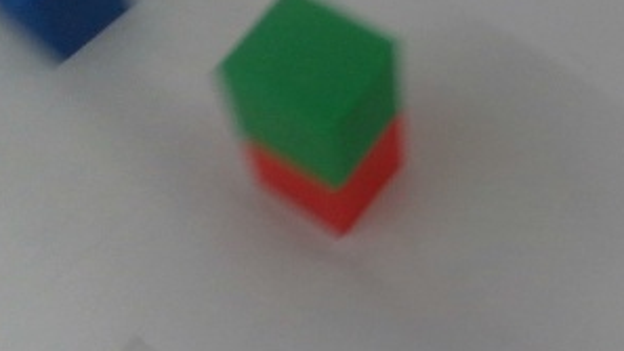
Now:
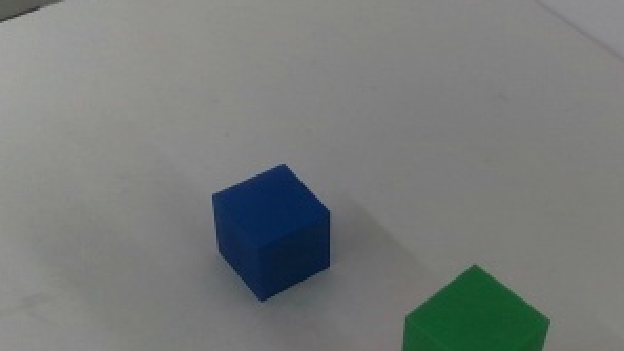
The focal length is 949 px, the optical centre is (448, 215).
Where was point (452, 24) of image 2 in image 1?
out of view
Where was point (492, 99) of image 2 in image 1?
out of view
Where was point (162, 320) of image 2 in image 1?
out of view
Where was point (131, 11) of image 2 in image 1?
out of view
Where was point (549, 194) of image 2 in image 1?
out of view
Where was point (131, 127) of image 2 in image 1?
out of view
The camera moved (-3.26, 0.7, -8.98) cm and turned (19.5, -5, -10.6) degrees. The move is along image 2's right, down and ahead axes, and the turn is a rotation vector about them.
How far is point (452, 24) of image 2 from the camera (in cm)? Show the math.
Match in image 1: out of view, so can't triangulate
Estimated depth ≈ 77.2 cm
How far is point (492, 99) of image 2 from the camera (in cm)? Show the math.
Match in image 1: out of view, so can't triangulate
Estimated depth ≈ 71.3 cm
